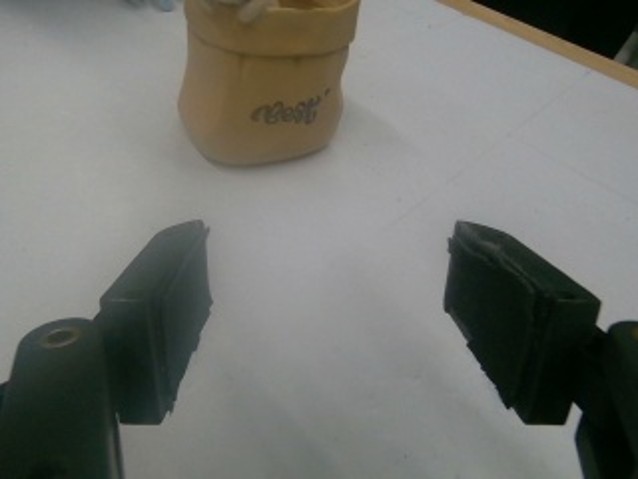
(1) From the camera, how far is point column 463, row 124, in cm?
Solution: 27.9 cm
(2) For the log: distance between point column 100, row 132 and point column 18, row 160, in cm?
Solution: 4.1 cm
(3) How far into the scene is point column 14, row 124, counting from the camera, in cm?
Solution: 21.4 cm
